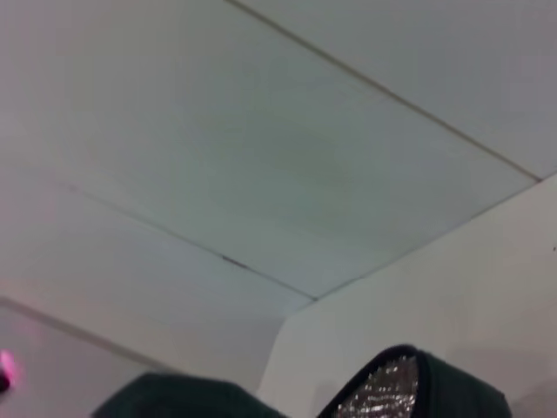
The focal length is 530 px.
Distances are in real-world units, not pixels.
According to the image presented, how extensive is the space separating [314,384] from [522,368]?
0.981 ft

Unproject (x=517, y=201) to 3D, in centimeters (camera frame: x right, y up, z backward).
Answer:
(18.8, 0.7, -42.8)

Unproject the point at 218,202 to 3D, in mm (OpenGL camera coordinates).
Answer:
(-67, 8, -533)

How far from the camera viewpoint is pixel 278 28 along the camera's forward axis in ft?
1.120

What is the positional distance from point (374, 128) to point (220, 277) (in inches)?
13.97

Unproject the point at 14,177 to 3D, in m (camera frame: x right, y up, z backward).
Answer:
(-0.306, 0.038, -0.603)

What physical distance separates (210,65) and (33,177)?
1.029ft

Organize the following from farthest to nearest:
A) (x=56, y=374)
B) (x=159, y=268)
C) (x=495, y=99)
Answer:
(x=56, y=374), (x=159, y=268), (x=495, y=99)

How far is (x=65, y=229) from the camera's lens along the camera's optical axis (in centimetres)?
68.5

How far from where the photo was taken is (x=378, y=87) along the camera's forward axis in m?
0.365

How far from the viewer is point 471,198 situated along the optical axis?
446mm

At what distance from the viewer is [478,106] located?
0.362 m

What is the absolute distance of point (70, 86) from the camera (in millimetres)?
438

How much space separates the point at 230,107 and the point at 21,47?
168 millimetres

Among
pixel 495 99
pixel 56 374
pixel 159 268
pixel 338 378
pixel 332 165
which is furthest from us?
pixel 56 374

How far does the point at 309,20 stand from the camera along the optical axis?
331 millimetres

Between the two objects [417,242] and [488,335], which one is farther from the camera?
[417,242]

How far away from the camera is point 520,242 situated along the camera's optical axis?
400 mm

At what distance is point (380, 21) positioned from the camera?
32.1cm

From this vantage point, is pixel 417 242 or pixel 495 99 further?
pixel 417 242

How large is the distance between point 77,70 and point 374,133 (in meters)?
0.239

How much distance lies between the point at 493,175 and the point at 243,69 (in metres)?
0.210

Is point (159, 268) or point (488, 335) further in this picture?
point (159, 268)
